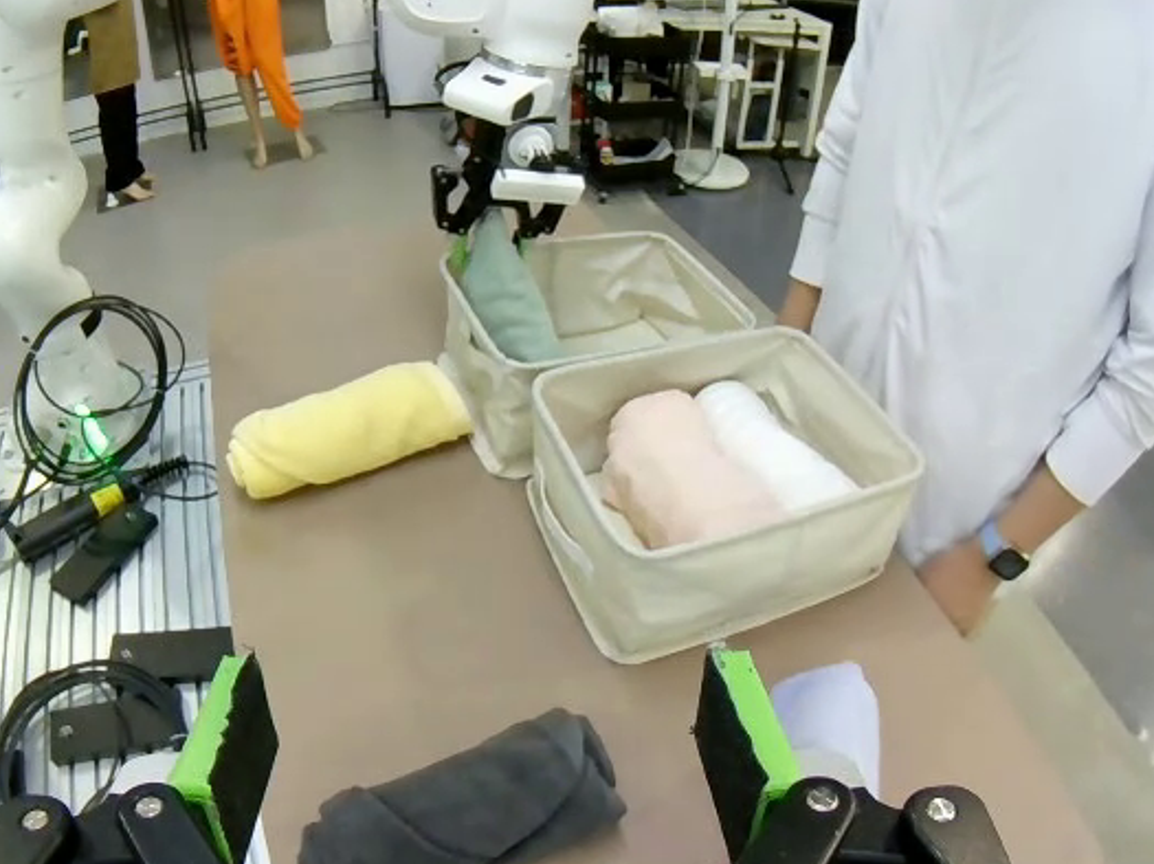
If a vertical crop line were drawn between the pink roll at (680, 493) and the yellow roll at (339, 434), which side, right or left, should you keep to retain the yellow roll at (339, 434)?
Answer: Left.
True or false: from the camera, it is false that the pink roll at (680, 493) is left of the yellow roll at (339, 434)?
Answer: True.
